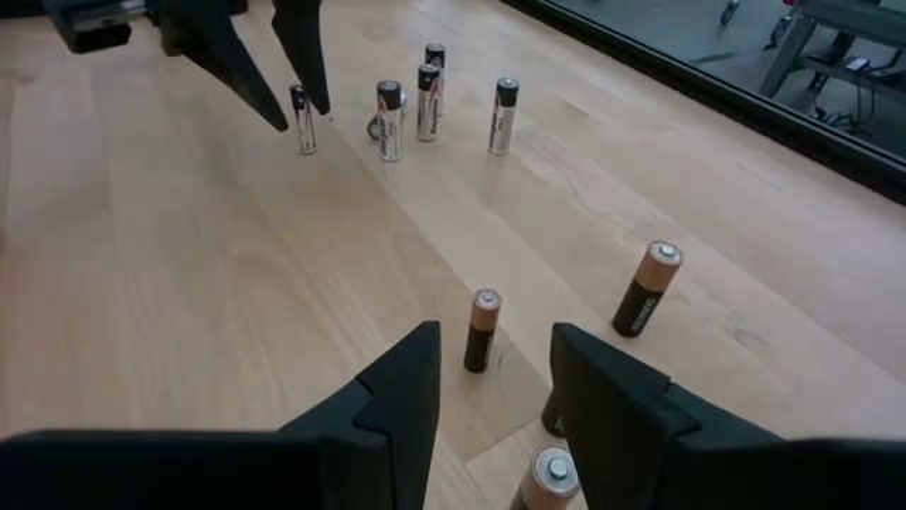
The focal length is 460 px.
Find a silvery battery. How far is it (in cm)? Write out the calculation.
Location: (507, 85)
Endpoints: (497, 154), (509, 78)
Apparent size = √((509 - 497)² + (154 - 78)²) = 77 px
Real size ≈ 4.8 cm
Distance from the camera = focal length × real size / apparent size = 460 × 4.8 / 77 = 28.7 cm
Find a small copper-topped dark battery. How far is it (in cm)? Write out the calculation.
Location: (661, 261)
Endpoints: (631, 282), (662, 297)
Apparent size = √((662 - 631)² + (297 - 282)²) = 34 px
Real size ≈ 1.3 cm
Distance from the camera = focal length × real size / apparent size = 460 × 1.3 / 34 = 17.6 cm
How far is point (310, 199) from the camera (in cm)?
25.8
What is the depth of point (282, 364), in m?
0.183
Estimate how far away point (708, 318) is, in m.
0.218
